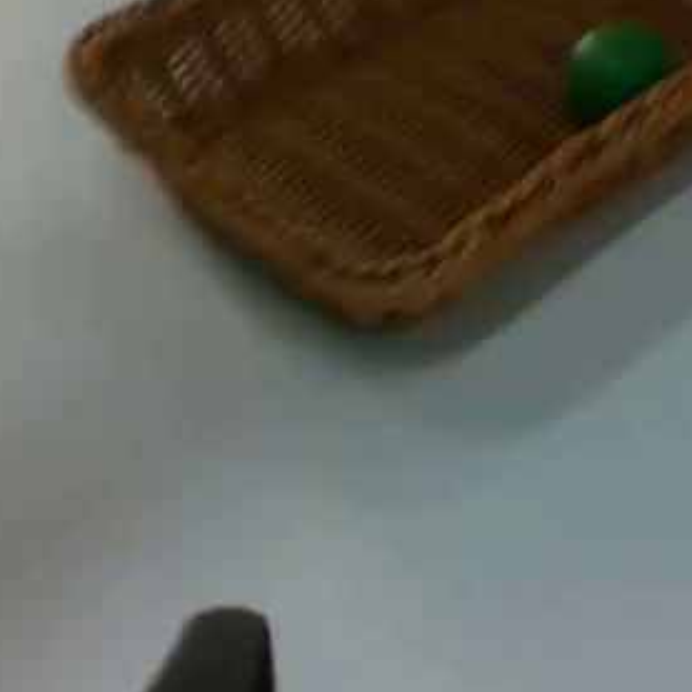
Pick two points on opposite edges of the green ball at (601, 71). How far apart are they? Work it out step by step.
Physical size: about 4.1 cm
Endpoints: (568, 92), (659, 35)
Size in the image = sqrt((659 - 568)^2 + (92 - 35)^2) = 107 px
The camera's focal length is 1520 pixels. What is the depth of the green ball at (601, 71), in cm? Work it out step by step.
Depth = focal length * physical size / size in the image = 1520 * 4.1 / 107 = 58.2 cm
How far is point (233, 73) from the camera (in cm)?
63.0
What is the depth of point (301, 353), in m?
0.551
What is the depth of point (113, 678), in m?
0.459
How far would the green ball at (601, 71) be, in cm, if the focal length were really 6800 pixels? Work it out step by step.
Depth = focal length * physical size / size in the image = 6800 * 4.1 / 107 = 260.6 cm
